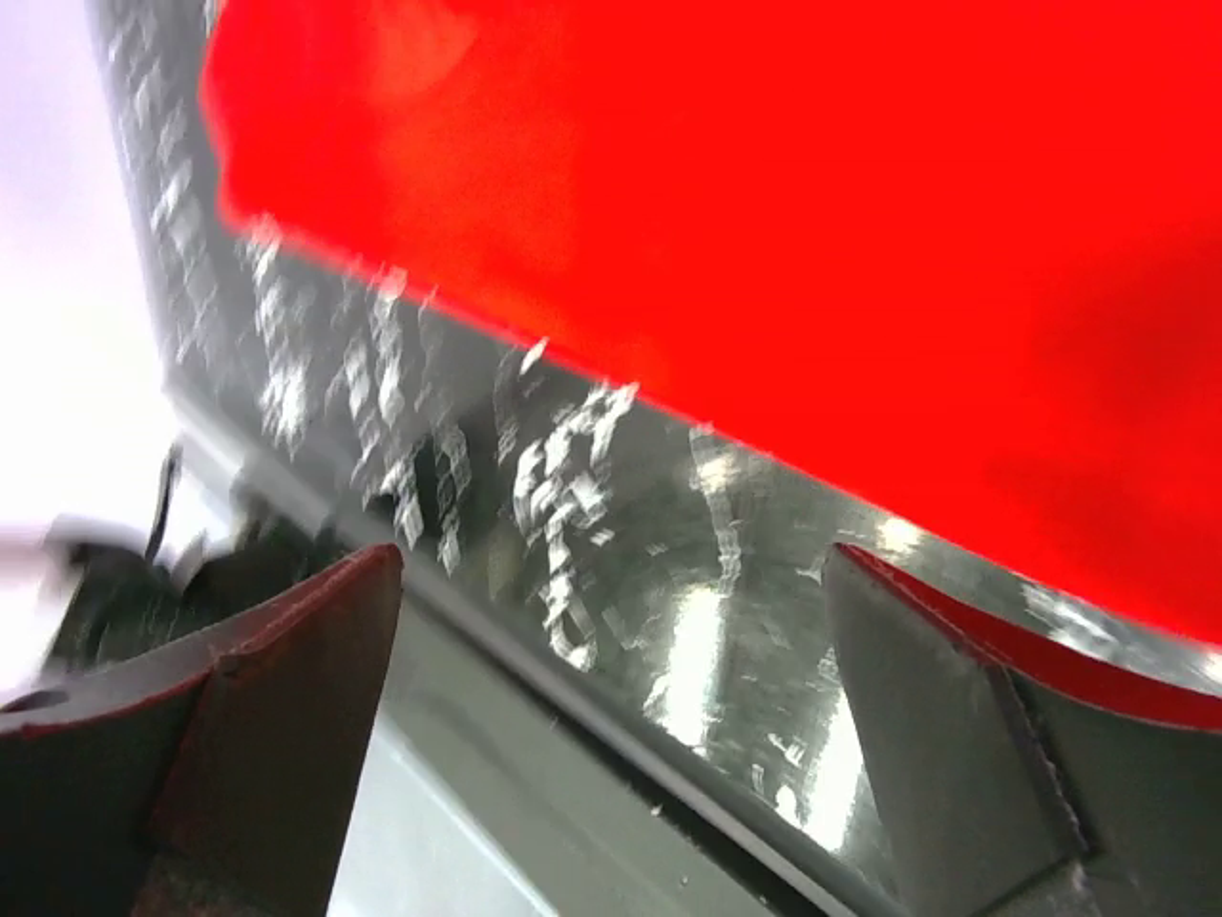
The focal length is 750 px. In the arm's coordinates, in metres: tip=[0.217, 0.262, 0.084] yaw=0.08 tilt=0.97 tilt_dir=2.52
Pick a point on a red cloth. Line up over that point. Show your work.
Red cloth: at (919, 230)
Where the gripper would land: (822, 481)
Offset right in the image ≈ 0.022 m
Offset up in the image ≈ 0.063 m
Image right, in the arm's axes = (cos(yaw), sin(yaw)) = (cos(0.08), sin(0.08)) = (0.997, 0.080)
Image up, in the arm's axes = (-sin(yaw), cos(yaw)) = (-0.080, 0.997)
Move = offset right × image right + offset up × image up = 0.022 × (0.997, 0.080) + 0.063 × (-0.080, 0.997) = (0.017, 0.065) m
New position = tip + move = (0.217, 0.262) + (0.017, 0.065) = (0.234, 0.327) m
Distance to move = √(0.017² + 0.065²) = 0.067 m
Already lined up (within 0.02 m)? 0.067 ≥ 0.02, so no
